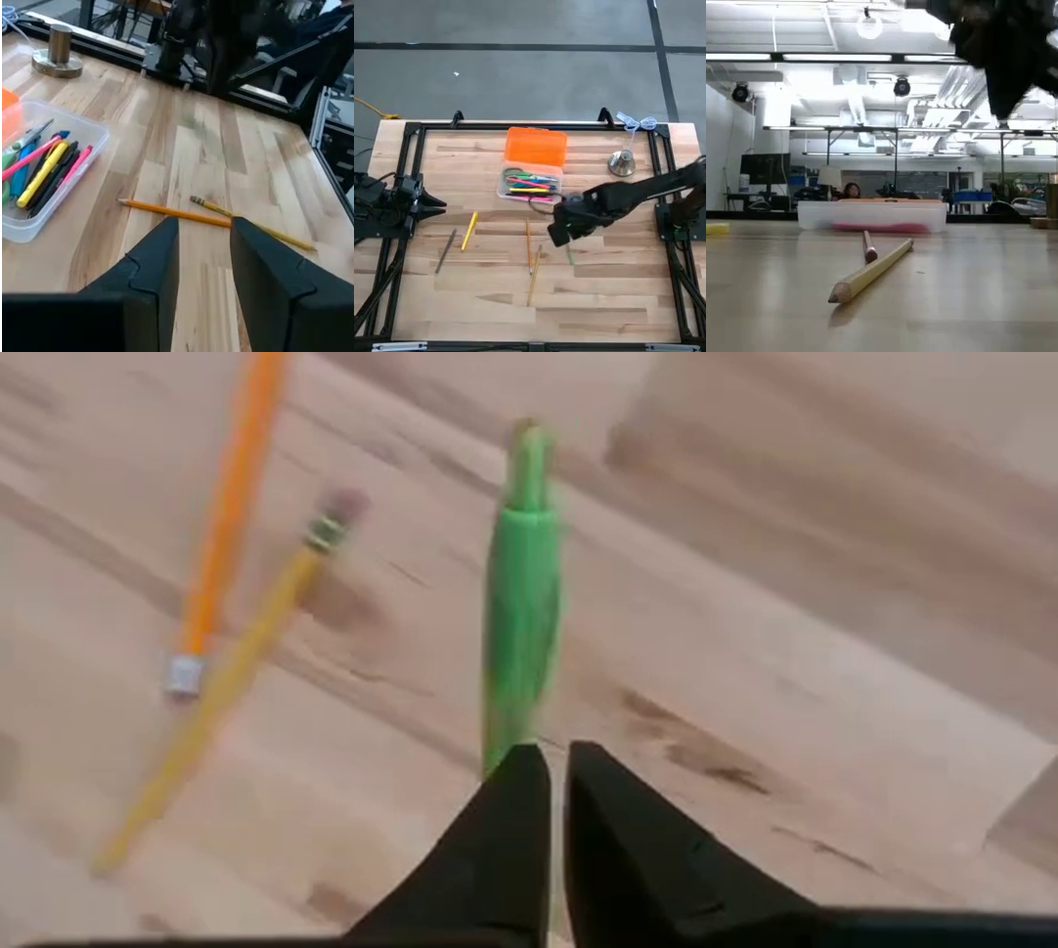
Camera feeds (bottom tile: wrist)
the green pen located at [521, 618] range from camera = 23 centimeters
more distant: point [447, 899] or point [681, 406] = point [681, 406]
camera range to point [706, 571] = 21 centimeters
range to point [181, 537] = 24 centimeters
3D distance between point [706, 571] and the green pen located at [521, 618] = 5 centimeters
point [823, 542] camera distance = 20 centimeters
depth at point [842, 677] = 21 centimeters
